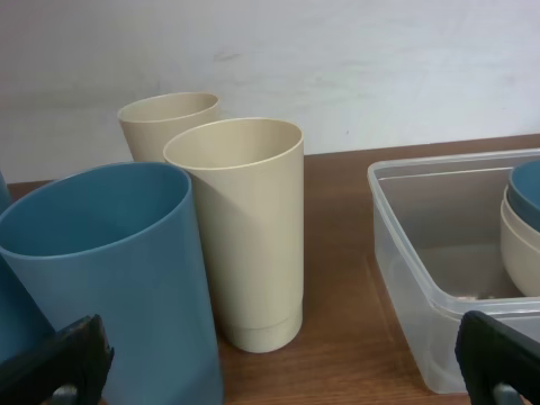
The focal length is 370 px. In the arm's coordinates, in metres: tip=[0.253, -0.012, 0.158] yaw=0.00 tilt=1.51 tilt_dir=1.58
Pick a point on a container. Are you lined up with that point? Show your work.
Container: at (437, 192)
Spot straight below the gripper: below the image
Gap right in the image: about 0.140 m
Gap up in the image: about 0.253 m
Image right, in the arm's axes = (cos(yaw), sin(yaw)) = (cos(0.00), sin(0.00)) = (1.000, 0.000)
Image up, in the arm's axes = (-sin(yaw), cos(yaw)) = (0.000, 1.000)
Move = gap right * image right + gap up * image up = 0.140 * (1.000, 0.000) + 0.253 * (0.000, 1.000) = (0.140, 0.253) m
Goal = tip + move = (0.253, -0.012) + (0.140, 0.253) = (0.393, 0.241) m
Distance to move = sqrt(0.140^2 + 0.253^2) = 0.289 m
Lined up (within 0.02 m)? 0.289 >= 0.02, so no
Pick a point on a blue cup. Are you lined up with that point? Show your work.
Blue cup: at (129, 213)
Spot straight below the gripper: below the image
Gap right in the image: about -0.108 m
Gap up in the image: about 0.141 m
Image right, in the arm's axes = (cos(yaw), sin(yaw)) = (cos(0.00), sin(0.00)) = (1.000, 0.000)
Image up, in the arm's axes = (-sin(yaw), cos(yaw)) = (0.000, 1.000)
Move = gap right * image right + gap up * image up = -0.108 * (1.000, 0.000) + 0.141 * (0.000, 1.000) = (-0.108, 0.141) m
Goal = tip + move = (0.253, -0.012) + (-0.108, 0.141) = (0.145, 0.129) m
Distance to move = sqrt((-0.108)^2 + 0.141^2) = 0.178 m
Lined up (within 0.02 m)? 0.178 >= 0.02, so no
